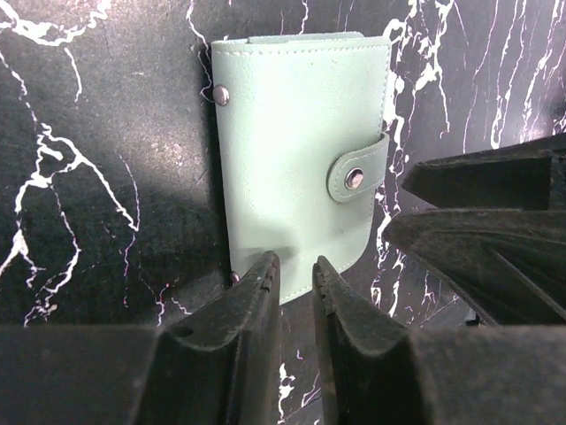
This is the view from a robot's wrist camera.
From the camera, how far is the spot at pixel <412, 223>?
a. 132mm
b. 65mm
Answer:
a. 132mm
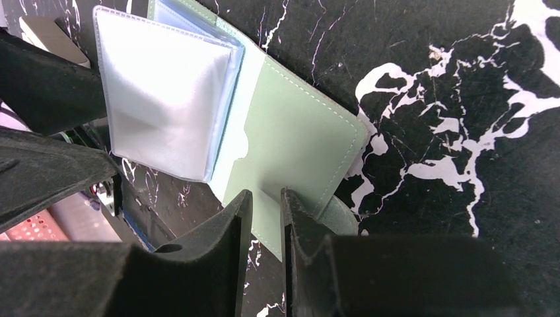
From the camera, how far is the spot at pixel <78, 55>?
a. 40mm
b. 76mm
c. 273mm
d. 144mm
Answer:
c. 273mm
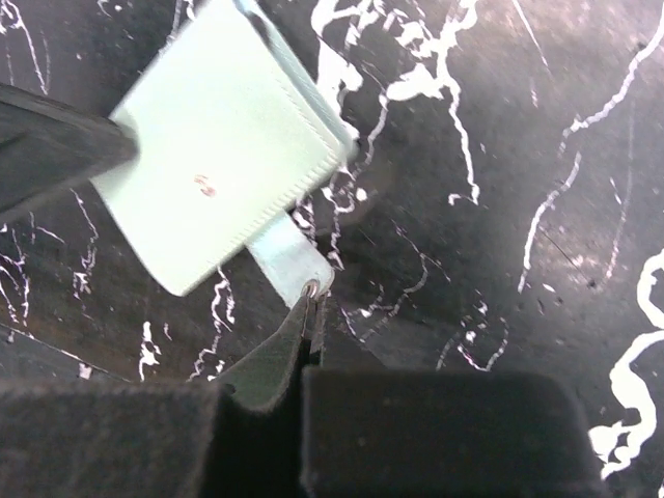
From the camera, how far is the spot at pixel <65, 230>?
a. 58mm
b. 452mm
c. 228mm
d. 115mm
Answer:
c. 228mm
